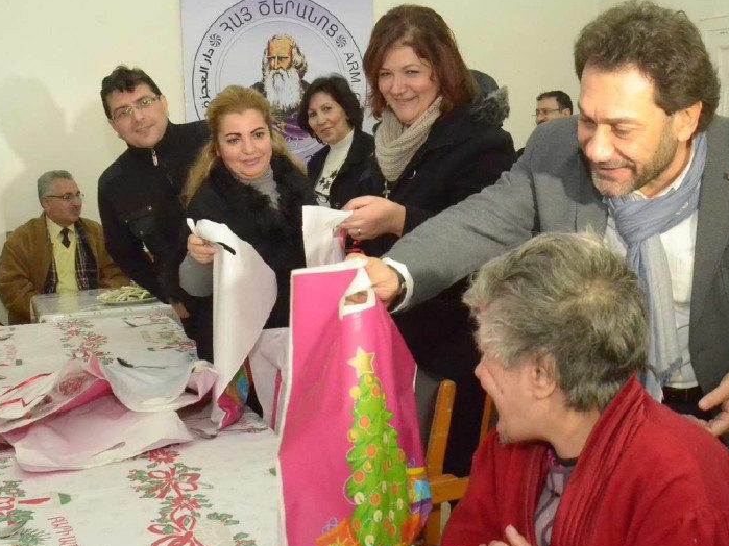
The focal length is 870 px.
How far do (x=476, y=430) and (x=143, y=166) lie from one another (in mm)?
2287

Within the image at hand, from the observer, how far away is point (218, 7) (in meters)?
6.10

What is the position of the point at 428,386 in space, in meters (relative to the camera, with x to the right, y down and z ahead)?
(0.16, 0.29, 2.22)

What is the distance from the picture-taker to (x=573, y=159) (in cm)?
189

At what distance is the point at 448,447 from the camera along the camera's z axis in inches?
96.1

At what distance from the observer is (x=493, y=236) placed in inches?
75.8

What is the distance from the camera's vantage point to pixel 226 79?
6.19 m

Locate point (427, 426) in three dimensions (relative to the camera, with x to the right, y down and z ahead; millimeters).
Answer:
(161, 395, 2231)

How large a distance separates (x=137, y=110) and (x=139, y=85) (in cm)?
12

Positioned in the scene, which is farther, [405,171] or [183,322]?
[183,322]

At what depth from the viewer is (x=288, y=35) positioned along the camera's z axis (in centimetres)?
628

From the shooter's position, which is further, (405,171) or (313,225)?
(405,171)

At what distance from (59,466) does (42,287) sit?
3980 millimetres

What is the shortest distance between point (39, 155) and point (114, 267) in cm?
92

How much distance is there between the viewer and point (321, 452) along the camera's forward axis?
1336 millimetres

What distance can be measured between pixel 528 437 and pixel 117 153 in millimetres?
5251

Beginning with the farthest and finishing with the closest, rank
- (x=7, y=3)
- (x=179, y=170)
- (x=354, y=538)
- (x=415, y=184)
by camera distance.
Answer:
1. (x=7, y=3)
2. (x=179, y=170)
3. (x=415, y=184)
4. (x=354, y=538)

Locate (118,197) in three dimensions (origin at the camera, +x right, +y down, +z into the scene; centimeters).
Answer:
(-113, -35, 401)

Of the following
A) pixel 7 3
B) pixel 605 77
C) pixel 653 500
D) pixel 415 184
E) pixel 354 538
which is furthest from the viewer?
pixel 7 3

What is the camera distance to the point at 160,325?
3.48 meters

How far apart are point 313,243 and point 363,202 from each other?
0.53 ft

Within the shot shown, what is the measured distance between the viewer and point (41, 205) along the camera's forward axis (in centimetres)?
579

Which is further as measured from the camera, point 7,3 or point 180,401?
point 7,3
